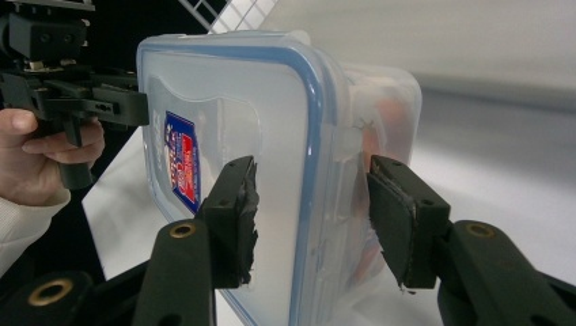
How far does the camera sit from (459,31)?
0.205m

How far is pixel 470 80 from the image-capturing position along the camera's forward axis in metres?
0.185

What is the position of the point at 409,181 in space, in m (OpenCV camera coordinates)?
(0.034, 0.005, 0.082)

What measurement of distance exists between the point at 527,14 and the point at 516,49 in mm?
28

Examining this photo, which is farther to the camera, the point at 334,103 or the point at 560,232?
the point at 560,232

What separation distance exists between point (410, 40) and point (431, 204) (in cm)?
19.8

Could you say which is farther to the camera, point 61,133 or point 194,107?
point 61,133

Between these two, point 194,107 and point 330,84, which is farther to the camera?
point 194,107

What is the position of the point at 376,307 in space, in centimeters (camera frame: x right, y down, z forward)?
(5.0, 8.1, 16.4)

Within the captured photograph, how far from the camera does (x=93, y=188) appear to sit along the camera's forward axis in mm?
483

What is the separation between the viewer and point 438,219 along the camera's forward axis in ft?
0.231

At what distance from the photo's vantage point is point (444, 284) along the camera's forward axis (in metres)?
0.069

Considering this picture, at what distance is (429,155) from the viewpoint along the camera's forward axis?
186 mm

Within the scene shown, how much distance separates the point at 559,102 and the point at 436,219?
0.483 feet

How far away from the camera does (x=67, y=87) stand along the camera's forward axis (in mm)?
208

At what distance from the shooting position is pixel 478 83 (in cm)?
18.2

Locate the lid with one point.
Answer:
[272,136]

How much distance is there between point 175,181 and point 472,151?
19.4 centimetres
